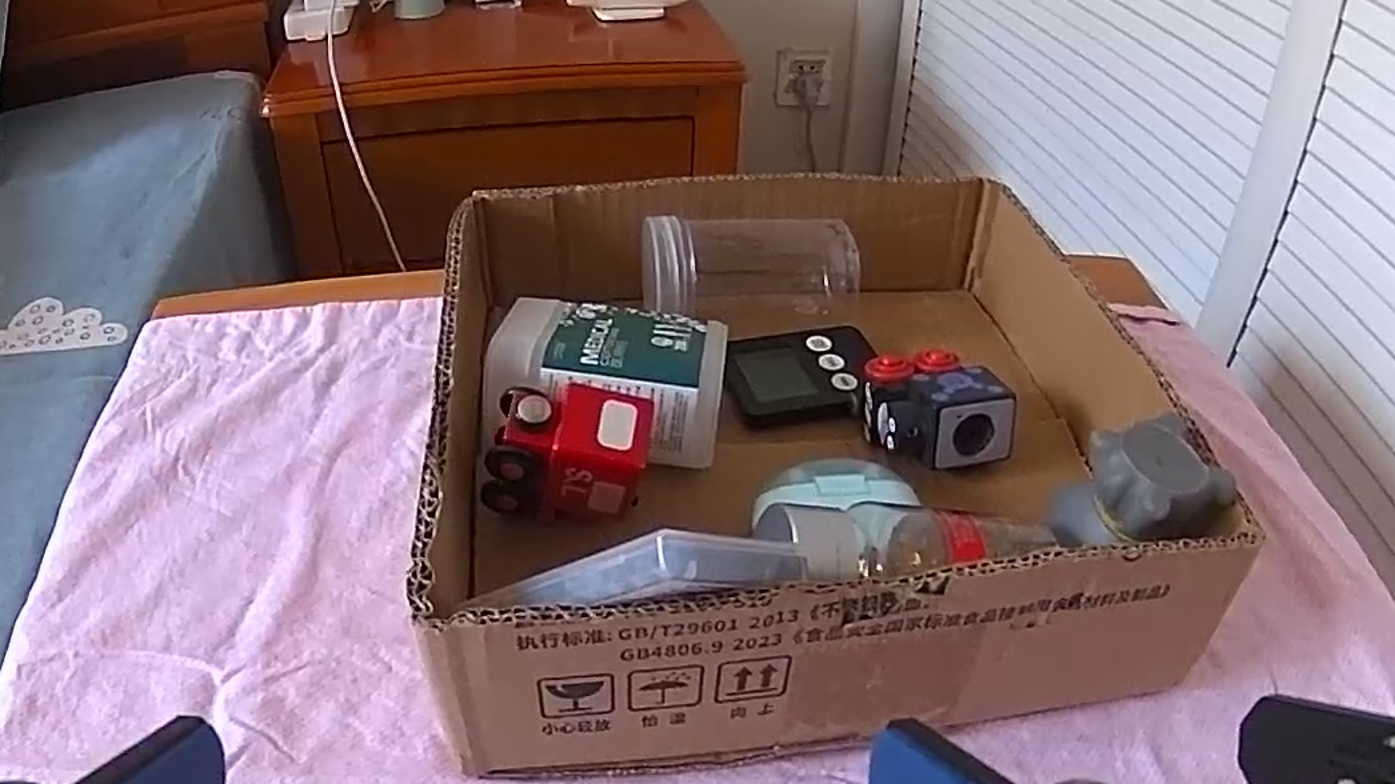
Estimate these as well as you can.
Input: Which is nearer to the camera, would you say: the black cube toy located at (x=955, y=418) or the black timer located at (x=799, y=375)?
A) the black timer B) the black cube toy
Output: B) the black cube toy
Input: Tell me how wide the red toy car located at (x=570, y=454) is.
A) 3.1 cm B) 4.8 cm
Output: B) 4.8 cm
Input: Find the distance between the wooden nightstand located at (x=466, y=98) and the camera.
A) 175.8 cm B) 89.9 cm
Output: B) 89.9 cm
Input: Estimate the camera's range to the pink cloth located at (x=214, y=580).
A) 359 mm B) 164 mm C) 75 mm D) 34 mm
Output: A) 359 mm
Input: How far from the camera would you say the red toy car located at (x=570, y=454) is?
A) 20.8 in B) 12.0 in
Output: B) 12.0 in
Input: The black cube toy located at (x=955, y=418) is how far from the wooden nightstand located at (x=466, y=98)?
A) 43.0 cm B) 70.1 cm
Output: B) 70.1 cm
